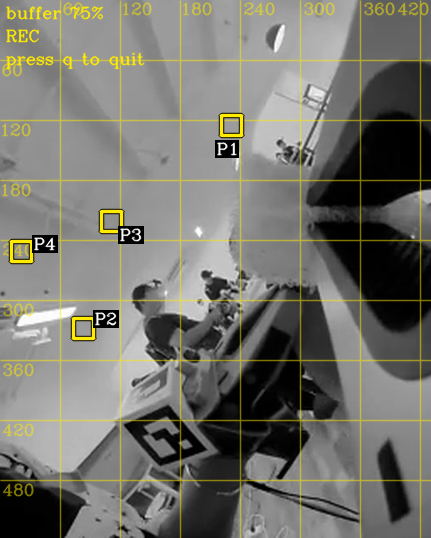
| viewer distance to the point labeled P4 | 2.7 m |
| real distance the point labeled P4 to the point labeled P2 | 2.7 m |
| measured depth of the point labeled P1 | 4.8 m |
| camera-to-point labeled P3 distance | 4.3 m |
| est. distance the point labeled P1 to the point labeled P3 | 3.2 m |
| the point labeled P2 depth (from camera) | 4.9 m |
